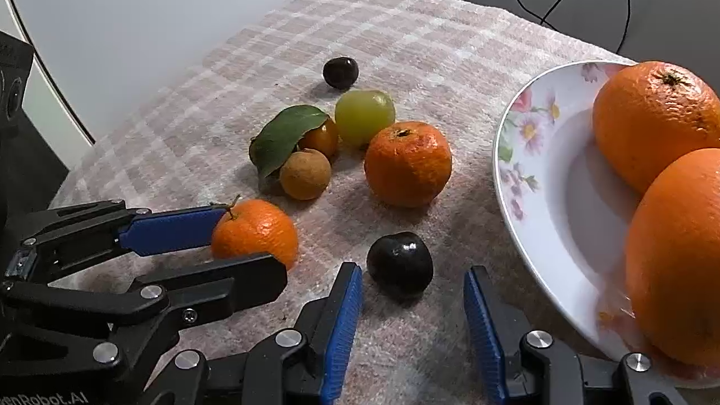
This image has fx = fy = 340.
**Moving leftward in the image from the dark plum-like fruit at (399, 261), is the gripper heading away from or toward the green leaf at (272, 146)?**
Toward.

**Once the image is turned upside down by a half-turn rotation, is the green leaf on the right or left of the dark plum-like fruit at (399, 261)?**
Right.

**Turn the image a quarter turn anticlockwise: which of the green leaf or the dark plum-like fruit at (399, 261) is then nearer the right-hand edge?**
The dark plum-like fruit.

